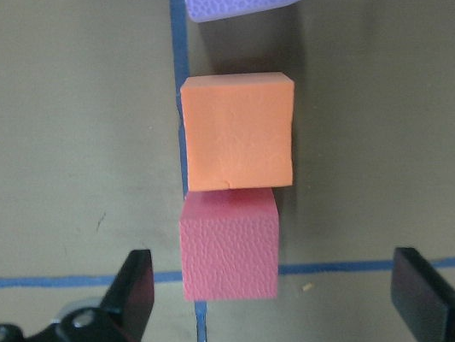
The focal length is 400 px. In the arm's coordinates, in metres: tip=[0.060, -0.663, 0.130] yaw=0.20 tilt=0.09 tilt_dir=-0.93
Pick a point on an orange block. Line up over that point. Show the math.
Orange block: pixel (237, 115)
Where the gripper would land: (260, 185)
Error right in the image ≈ -0.012 m
Error up in the image ≈ 0.042 m
Image right, in the arm's axes = (cos(yaw), sin(yaw)) = (cos(0.20), sin(0.20)) = (0.980, 0.199)
Image up, in the arm's axes = (-sin(yaw), cos(yaw)) = (-0.199, 0.980)
Move = error right * image right + error up * image up = -0.012 * (0.980, 0.199) + 0.042 * (-0.199, 0.980) = (-0.020, 0.039) m
New position = tip + move = (0.060, -0.663) + (-0.020, 0.039) = (0.040, -0.624) m
Distance to move = sqrt((-0.020)^2 + 0.039^2) = 0.044 m
Lined up before moving (within 0.02 m)? 0.044 >= 0.02, so no
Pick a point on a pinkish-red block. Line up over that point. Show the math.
Pinkish-red block: pixel (228, 227)
Where the gripper would land: (260, 185)
Error right in the image ≈ -0.019 m
Error up in the image ≈ -0.026 m
Image right, in the arm's axes = (cos(yaw), sin(yaw)) = (cos(0.20), sin(0.20)) = (0.980, 0.199)
Image up, in the arm's axes = (-sin(yaw), cos(yaw)) = (-0.199, 0.980)
Move = error right * image right + error up * image up = -0.019 * (0.980, 0.199) + (-0.026) * (-0.199, 0.980) = (-0.013, -0.029) m
New position = tip + move = (0.060, -0.663) + (-0.013, -0.029) = (0.047, -0.692) m
Distance to move = sqrt((-0.013)^2 + (-0.029)^2) = 0.032 m
Lined up before moving (within 0.02 m)? 0.032 >= 0.02, so no
